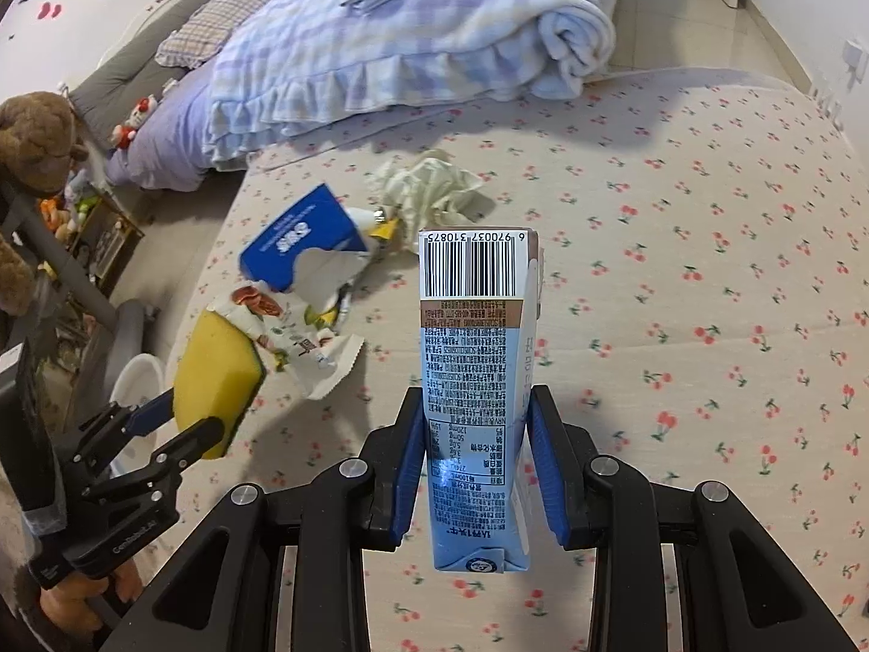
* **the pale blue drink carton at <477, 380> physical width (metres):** 0.030
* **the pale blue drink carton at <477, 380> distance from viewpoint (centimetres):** 10.0
